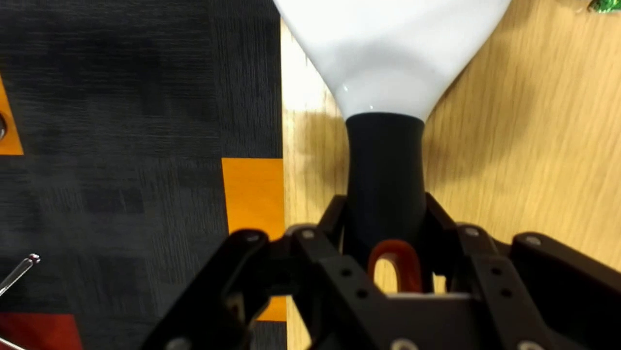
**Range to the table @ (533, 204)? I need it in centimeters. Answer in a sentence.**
It's about 28.4 centimeters away.

